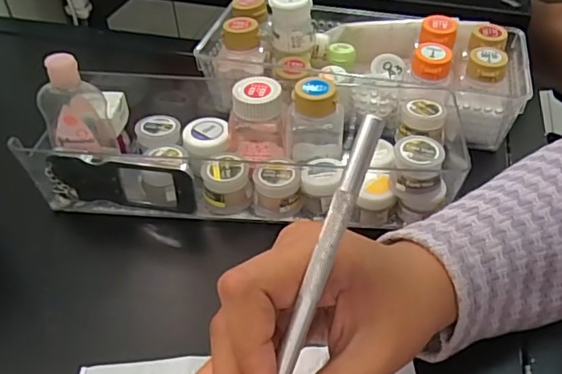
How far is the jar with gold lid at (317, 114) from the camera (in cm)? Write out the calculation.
Edge pixels: (318, 75), (316, 160)
Physical size ≈ 6.0 cm
Size in the image = √((318 − 316)² + (160 − 75)²) = 85 px
Focal length ≈ 540 px
Depth = focal length × physical size ÷ size in the image = 540 × 6.0 ÷ 85 = 38.1 cm
